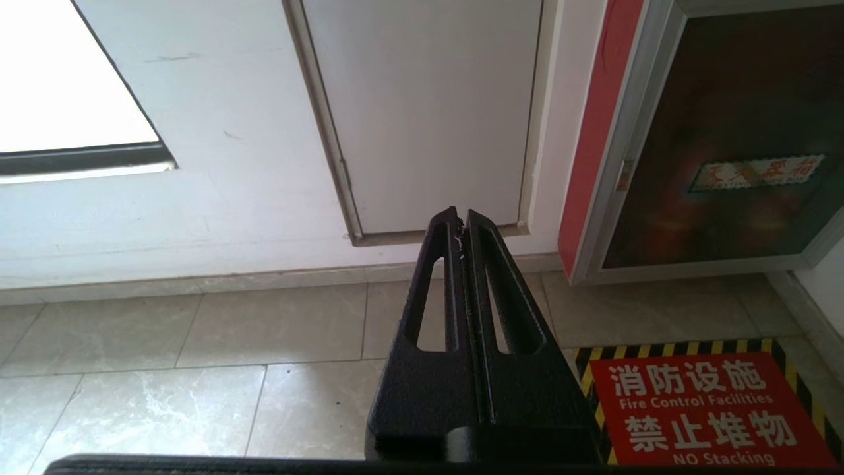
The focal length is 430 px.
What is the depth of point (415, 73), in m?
1.020
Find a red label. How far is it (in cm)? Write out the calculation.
Position in the image: (701, 410)
Endpoints: (602, 407), (804, 410)
Size in the image = √((804 − 602)² + (410 − 407)²) = 202 px
True size ≈ 51.7 cm
Distance = focal length × true size ÷ size in the image = 430 × 51.7 ÷ 202 = 110.1 cm
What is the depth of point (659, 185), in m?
1.009
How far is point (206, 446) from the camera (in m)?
1.201
